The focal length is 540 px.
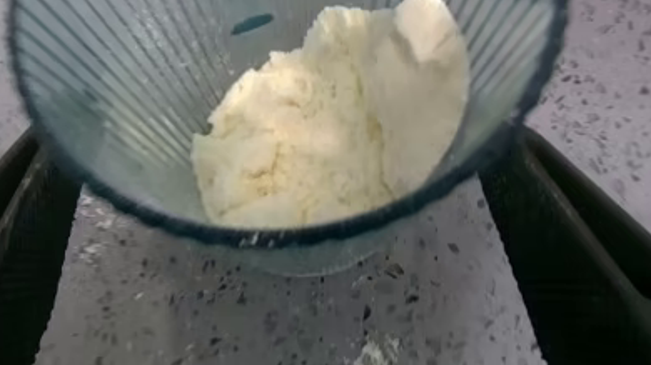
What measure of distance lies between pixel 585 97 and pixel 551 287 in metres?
0.107

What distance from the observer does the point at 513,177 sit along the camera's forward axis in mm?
115

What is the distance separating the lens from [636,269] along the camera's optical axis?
93mm

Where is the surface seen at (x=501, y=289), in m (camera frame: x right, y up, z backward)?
(0.051, -0.031, -0.173)

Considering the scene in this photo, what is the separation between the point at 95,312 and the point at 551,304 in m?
0.133

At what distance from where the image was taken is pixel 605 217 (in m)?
0.099

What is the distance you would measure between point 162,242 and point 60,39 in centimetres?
9.8

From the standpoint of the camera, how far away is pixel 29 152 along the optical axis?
0.304 feet

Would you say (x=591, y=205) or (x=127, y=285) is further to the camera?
(x=127, y=285)

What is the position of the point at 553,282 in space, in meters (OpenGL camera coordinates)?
(0.039, -0.017, -0.103)

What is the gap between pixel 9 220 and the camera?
0.079m

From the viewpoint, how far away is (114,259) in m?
0.174

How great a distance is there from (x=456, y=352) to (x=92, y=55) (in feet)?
0.427

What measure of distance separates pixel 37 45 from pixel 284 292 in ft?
0.366

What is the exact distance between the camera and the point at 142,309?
0.169 m

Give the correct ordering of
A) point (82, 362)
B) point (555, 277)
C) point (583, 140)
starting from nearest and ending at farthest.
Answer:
point (555, 277), point (82, 362), point (583, 140)

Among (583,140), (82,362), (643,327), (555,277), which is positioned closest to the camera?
(643,327)

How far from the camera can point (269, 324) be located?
16.9cm

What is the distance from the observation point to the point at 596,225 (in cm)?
9.9

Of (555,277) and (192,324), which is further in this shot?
(192,324)

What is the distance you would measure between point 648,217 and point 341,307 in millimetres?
95

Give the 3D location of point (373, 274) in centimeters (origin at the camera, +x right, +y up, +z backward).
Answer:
(1.4, -2.8, -17.3)

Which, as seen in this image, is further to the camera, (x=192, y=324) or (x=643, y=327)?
(x=192, y=324)
